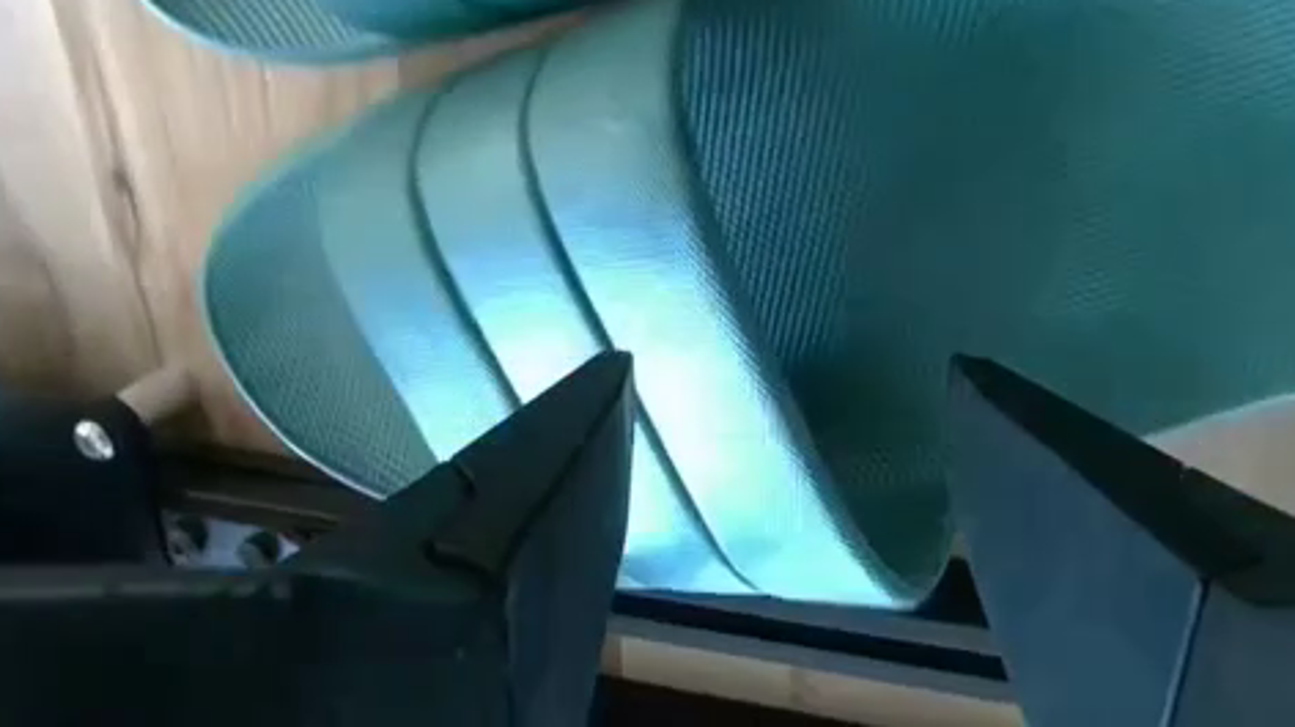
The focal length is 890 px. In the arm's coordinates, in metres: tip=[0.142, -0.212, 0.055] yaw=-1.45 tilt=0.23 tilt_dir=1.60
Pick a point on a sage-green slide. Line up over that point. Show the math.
Sage-green slide: pixel (1150, 144)
Where the gripper would land: (851, 246)
Offset right in the picture: about 0.047 m
Offset up in the picture: about 0.022 m
Picture right, in the arm's axes = (cos(yaw), sin(yaw)) = (cos(-1.45), sin(-1.45)) = (0.121, -0.993)
Picture up, in the arm's axes = (-sin(yaw), cos(yaw)) = (0.993, 0.121)
Move = offset right * picture right + offset up * picture up = 0.047 * (0.121, -0.993) + 0.022 * (0.993, 0.121) = (0.028, -0.044) m
Target = tip + move = (0.142, -0.212) + (0.028, -0.044) = (0.170, -0.256) m
Distance to move = sqrt(0.028^2 + (-0.044)^2) = 0.052 m
Lined up before moving (within 0.02 m)? 0.052 >= 0.02, so no
